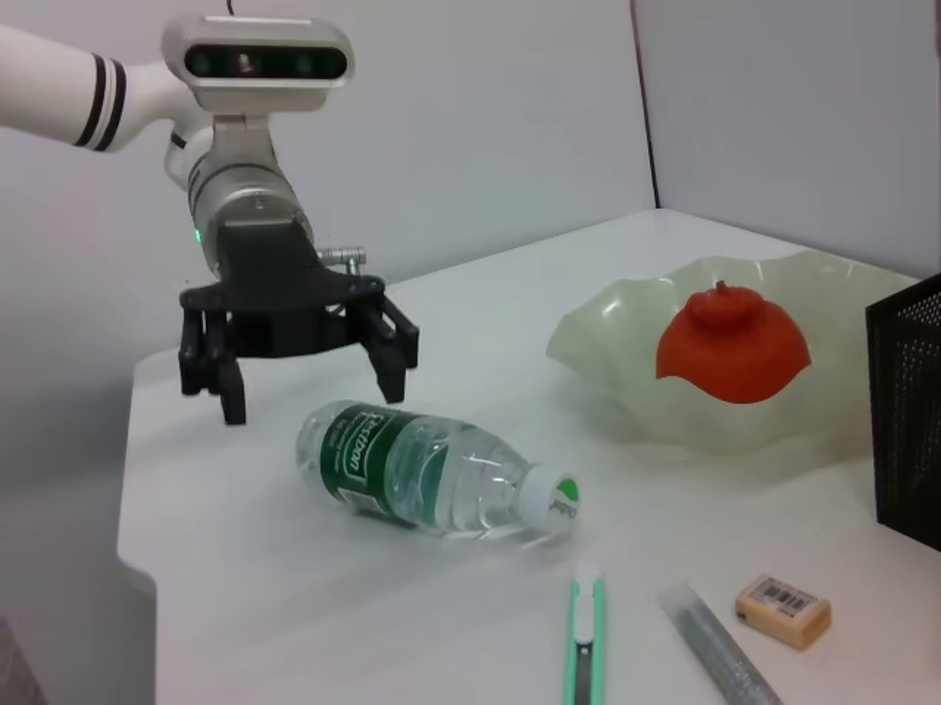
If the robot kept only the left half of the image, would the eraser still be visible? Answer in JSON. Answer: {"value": "no"}
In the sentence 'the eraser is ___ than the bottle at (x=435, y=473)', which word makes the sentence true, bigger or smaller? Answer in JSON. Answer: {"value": "smaller"}
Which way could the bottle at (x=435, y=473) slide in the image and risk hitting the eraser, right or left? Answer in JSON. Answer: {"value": "right"}
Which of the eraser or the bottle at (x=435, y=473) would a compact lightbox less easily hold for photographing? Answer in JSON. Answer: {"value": "the bottle"}
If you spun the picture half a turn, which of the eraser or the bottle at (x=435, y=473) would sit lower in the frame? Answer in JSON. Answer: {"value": "the bottle"}
